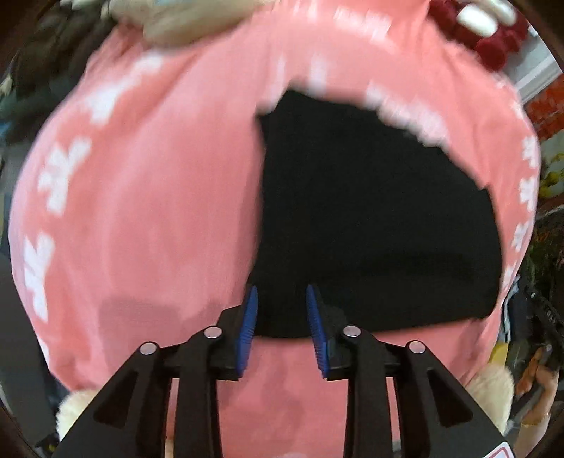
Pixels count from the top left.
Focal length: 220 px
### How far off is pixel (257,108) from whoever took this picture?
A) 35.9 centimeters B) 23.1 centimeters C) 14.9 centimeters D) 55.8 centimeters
B)

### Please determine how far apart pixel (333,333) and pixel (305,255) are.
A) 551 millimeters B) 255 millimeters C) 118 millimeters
C)

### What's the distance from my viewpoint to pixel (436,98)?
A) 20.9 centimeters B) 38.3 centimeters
B)

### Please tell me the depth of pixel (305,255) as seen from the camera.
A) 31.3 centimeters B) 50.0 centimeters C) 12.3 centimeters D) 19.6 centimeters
D)

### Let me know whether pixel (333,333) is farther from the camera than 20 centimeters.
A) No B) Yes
A)

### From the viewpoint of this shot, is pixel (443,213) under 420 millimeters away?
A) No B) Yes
B)

